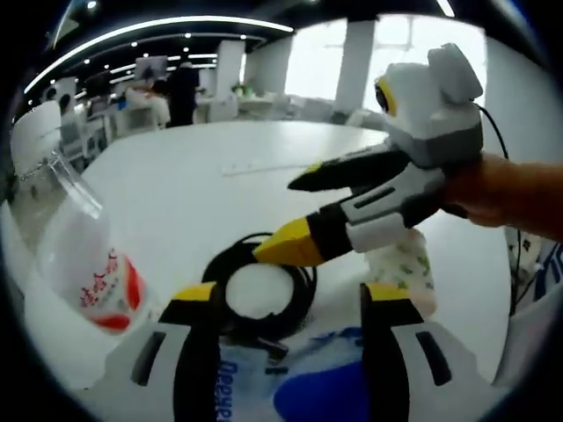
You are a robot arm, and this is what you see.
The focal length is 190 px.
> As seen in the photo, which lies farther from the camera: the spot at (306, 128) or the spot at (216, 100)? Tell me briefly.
The spot at (216, 100) lies farther out.
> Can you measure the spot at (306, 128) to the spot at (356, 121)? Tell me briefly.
Roughly 682mm in a straight line.
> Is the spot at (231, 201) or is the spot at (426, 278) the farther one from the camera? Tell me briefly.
The spot at (231, 201) sits farther back.
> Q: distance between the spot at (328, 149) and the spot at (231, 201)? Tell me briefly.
Around 430mm.
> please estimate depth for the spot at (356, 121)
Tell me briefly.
About 1293mm from the camera.
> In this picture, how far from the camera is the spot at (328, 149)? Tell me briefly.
The spot at (328, 149) sits about 597mm away.
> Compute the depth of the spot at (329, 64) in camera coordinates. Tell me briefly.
Estimated at 2701mm.
